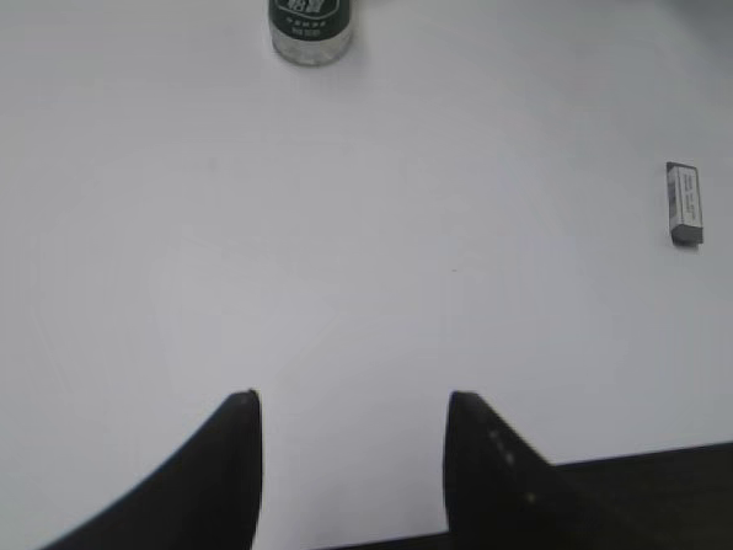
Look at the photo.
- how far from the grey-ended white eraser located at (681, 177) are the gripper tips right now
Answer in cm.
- The gap from the gripper tips to the grey-ended white eraser located at (681, 177) is around 35.9 cm.
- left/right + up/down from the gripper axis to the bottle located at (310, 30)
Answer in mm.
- The alignment correction needed for the bottle located at (310, 30) in the gripper's own frame is 24 mm left and 79 mm up.
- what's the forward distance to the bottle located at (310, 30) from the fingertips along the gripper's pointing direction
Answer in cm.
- The forward distance from the fingertips along the gripper's pointing direction to the bottle located at (310, 30) is 33.3 cm.
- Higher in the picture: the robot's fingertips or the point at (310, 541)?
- In the picture, the robot's fingertips appear higher than the point at (310, 541).
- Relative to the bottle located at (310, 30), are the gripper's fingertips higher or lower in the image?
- The gripper's fingertips are lower in the image.
